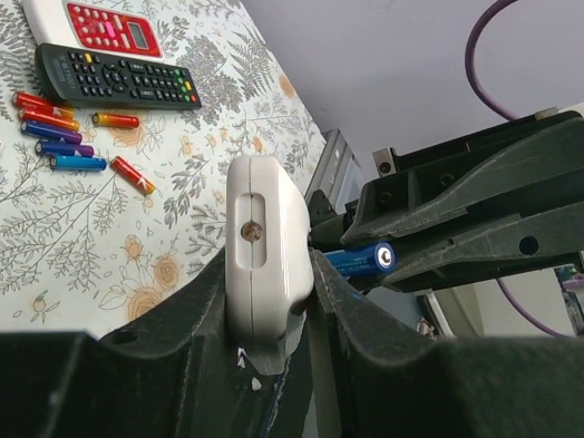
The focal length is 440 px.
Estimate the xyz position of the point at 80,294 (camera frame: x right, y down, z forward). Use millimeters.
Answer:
(-151, 54, 309)

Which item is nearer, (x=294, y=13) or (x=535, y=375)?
(x=535, y=375)

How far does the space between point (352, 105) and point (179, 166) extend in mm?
427

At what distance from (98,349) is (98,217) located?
32.8 cm

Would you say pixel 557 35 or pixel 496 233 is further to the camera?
pixel 557 35

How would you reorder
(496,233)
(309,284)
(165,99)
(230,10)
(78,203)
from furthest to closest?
1. (230,10)
2. (165,99)
3. (78,203)
4. (496,233)
5. (309,284)

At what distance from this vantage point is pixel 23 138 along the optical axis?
30.5cm

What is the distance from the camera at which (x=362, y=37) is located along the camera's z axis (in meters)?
0.69

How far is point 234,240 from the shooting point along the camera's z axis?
0.10 meters

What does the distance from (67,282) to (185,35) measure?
33.7 centimetres

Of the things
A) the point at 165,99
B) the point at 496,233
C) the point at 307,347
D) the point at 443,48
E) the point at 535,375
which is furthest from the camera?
the point at 443,48

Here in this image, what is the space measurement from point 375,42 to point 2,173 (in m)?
0.58

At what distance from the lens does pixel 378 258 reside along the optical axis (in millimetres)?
147

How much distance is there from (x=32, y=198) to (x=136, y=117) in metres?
0.13

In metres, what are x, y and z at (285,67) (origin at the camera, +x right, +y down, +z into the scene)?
(-0.011, -0.264, 0.751)

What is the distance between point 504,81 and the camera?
68.5 centimetres

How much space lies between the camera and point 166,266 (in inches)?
15.03

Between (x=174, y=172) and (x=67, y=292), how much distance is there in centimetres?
16.3

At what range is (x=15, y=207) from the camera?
286 millimetres

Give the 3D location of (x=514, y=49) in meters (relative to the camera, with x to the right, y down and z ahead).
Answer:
(0.334, -0.255, 0.653)

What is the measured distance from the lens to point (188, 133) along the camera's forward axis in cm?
46.1

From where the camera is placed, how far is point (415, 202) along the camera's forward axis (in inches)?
7.79

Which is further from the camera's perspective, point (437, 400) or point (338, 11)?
point (338, 11)
